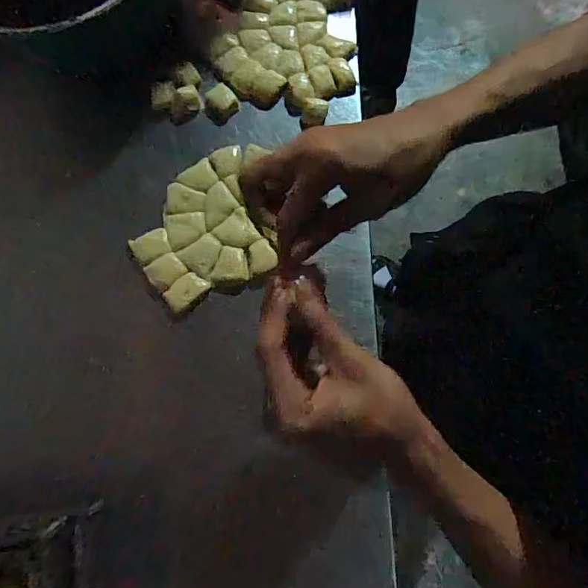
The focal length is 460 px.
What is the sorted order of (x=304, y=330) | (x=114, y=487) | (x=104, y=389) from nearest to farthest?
(x=304, y=330) → (x=114, y=487) → (x=104, y=389)

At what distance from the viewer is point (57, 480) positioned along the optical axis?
0.528 metres

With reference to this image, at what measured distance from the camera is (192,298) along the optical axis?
53.2 centimetres

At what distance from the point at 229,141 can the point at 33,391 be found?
1.212ft

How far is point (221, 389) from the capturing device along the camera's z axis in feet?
1.989

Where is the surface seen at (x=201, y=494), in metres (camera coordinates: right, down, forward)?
(-0.099, 0.218, 0.554)

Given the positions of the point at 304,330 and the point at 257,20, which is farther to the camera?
the point at 257,20

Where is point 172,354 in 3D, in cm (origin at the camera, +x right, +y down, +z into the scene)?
(-14.9, 7.1, 60.9)

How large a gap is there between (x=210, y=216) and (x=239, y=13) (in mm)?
277

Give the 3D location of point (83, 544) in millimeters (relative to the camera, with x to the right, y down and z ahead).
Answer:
(-197, 234, 492)

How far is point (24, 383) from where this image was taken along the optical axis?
57.3 cm

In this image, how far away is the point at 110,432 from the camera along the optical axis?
0.563 m

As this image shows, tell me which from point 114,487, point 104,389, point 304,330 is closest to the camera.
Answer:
point 304,330

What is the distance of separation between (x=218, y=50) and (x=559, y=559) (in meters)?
0.614

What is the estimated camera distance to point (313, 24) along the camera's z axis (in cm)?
56.2

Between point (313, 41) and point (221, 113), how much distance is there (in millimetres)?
152

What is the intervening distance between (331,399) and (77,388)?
40.3cm

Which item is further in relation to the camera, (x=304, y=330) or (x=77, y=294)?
(x=77, y=294)

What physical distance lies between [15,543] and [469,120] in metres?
0.535

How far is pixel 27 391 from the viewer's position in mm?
571

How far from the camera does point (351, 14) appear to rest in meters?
0.549

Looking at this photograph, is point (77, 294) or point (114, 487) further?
point (77, 294)

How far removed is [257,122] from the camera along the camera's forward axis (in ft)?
1.863
